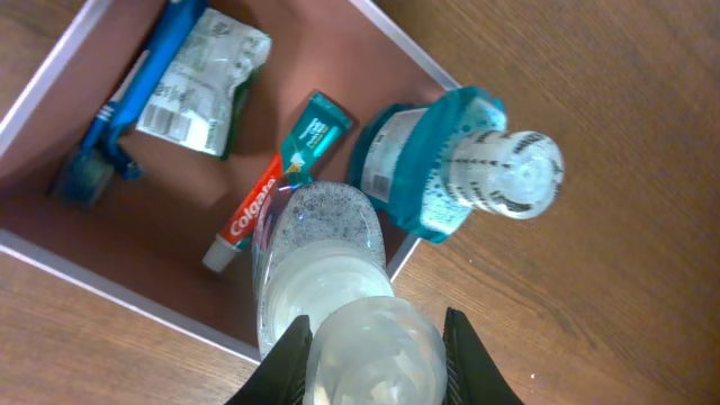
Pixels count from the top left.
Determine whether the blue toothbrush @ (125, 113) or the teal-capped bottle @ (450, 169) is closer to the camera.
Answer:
teal-capped bottle
